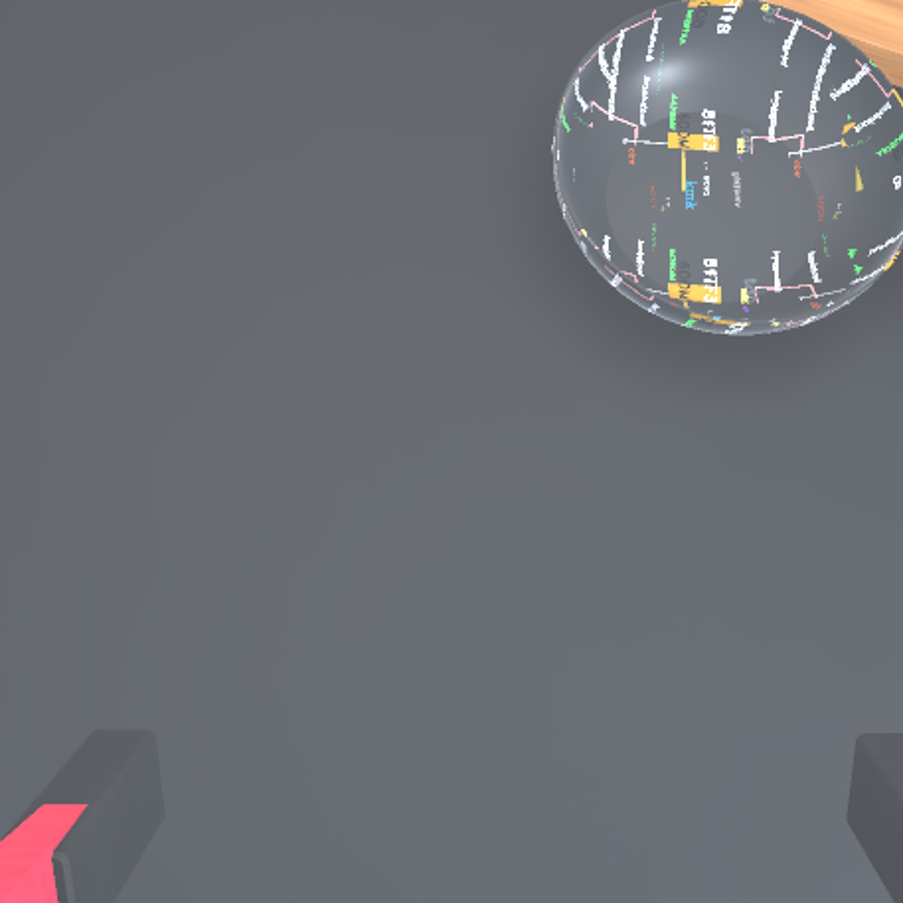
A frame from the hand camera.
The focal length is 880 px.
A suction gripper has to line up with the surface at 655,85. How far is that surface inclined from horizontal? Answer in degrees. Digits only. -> 39
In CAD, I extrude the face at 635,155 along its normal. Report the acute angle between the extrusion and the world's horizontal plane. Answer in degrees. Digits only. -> 90
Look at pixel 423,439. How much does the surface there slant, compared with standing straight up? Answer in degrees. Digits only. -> 90
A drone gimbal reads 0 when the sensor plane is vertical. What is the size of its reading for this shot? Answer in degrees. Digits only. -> 74
